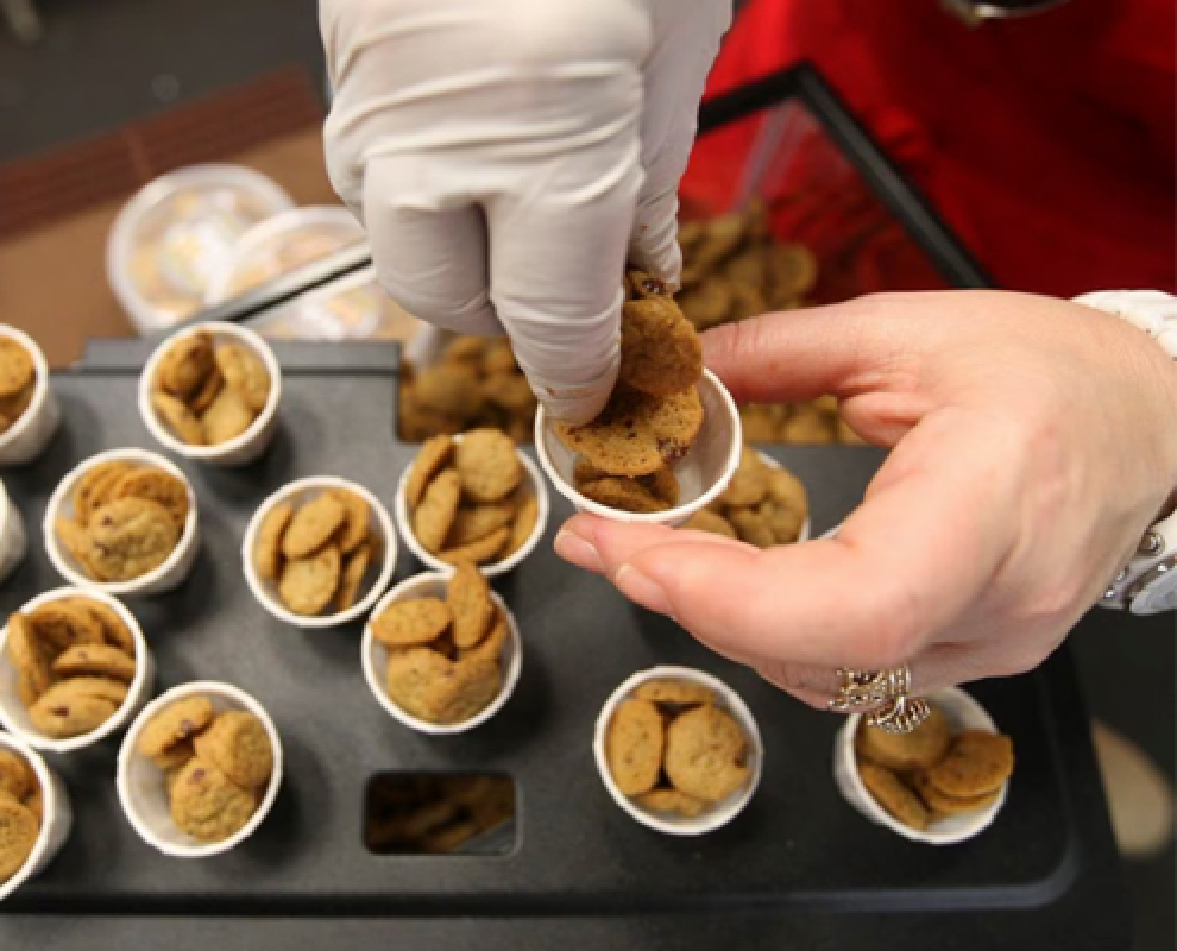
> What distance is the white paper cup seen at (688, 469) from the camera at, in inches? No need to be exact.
About 19 in from the camera.
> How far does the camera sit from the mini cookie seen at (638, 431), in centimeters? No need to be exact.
It's about 43 cm away.
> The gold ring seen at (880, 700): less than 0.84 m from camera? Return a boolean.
true
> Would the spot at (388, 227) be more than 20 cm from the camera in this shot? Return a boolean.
true
